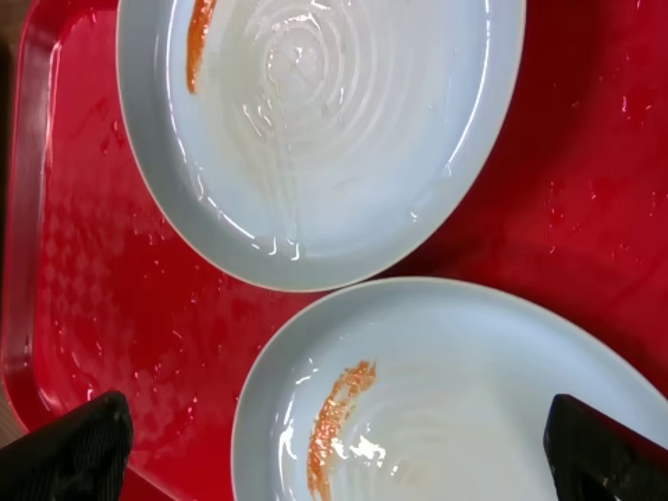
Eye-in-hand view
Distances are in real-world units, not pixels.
Operator: Give me the direct distance from point x=82, y=416 to point x=407, y=57. No need to be exact. Tell me briefly.
Robot: Close to 149 mm.
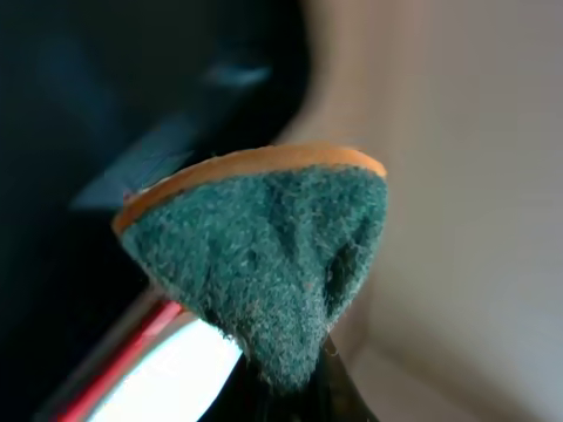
Operator: Give me the direct distance from point x=477, y=165 to point x=214, y=201. No need to be exact. Tell me briefly.
Robot: Close to 486 mm.
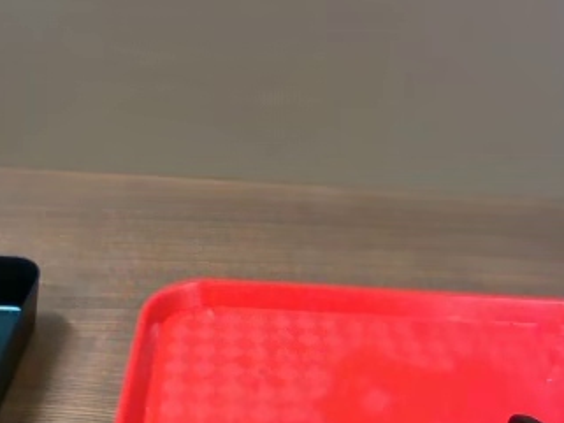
Operator: Give me the direct distance from point x=190, y=146 to point x=6, y=172. No need to be exact. Tell me briefly.
Robot: Close to 199 mm.
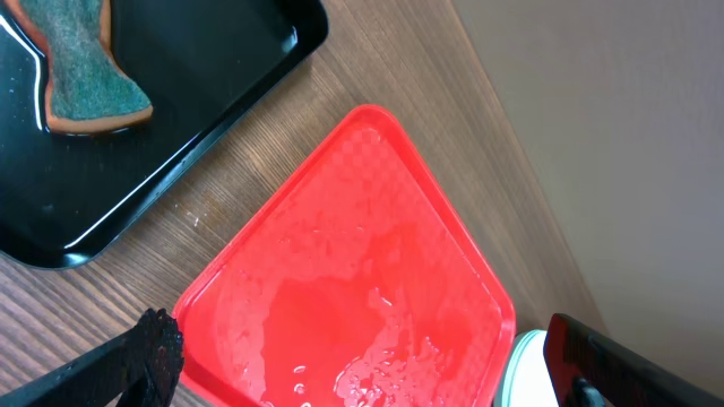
Operator: Give me the direct distance from point x=445, y=329 to point x=74, y=201. No need to be exact. Tell me briefly.
Robot: Close to 389 mm.
